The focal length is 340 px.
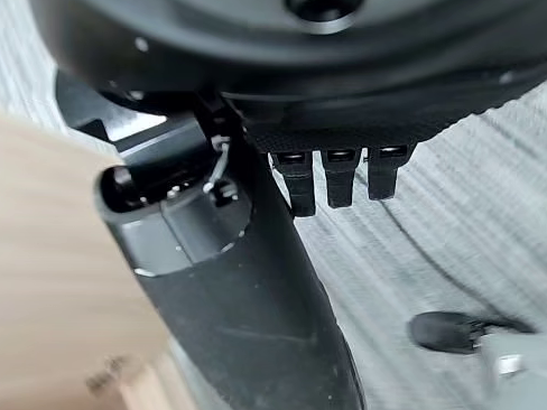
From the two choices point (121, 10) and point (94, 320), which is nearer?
point (121, 10)

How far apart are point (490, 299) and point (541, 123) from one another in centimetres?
30.4

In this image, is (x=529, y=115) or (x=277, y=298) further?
(x=529, y=115)

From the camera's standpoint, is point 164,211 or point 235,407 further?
point 235,407

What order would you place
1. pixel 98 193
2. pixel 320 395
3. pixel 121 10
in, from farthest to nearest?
pixel 320 395 → pixel 98 193 → pixel 121 10

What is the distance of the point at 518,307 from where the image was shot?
493 millimetres

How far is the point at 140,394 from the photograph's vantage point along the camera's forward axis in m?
0.71

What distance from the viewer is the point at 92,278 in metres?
0.49

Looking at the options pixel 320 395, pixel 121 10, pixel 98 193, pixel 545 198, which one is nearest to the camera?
pixel 121 10

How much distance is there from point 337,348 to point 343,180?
0.210 feet

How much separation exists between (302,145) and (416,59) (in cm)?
2.7

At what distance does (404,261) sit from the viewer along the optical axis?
23.30 inches

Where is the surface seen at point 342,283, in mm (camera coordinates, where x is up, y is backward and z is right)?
(-153, -636, 132)

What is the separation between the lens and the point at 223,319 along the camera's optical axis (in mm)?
73

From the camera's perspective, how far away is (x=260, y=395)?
0.283 ft

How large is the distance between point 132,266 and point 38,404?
698mm

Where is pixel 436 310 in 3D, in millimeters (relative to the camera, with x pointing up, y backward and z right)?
(-180, -546, 277)

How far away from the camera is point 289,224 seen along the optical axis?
0.08m

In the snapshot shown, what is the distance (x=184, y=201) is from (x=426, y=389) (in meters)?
0.62

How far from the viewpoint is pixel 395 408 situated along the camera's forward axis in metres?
0.54

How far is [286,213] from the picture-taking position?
7.8 centimetres

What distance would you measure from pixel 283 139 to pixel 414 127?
1.01 inches

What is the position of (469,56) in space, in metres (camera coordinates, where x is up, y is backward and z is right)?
(0.022, -0.051, 0.029)
